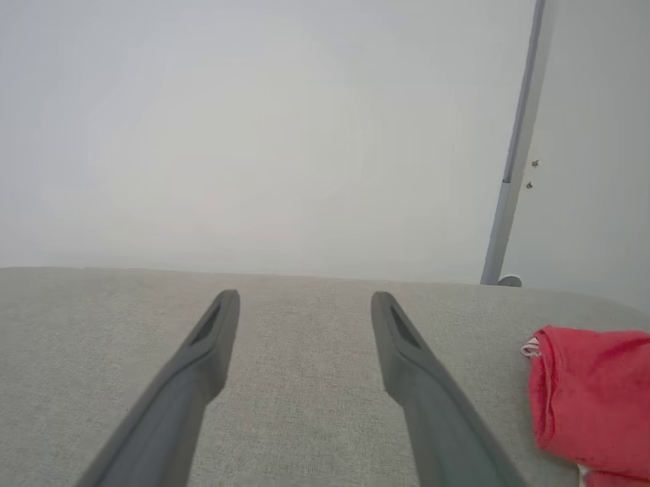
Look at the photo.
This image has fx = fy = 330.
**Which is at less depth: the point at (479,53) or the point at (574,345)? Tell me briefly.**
That's the point at (574,345).

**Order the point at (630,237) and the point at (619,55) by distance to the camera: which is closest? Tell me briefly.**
The point at (619,55) is the nearer one.

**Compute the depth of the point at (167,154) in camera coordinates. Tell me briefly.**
Somewhere near 588mm.

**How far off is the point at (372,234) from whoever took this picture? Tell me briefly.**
Around 626mm.

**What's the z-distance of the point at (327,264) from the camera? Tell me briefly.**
658mm, roughly.

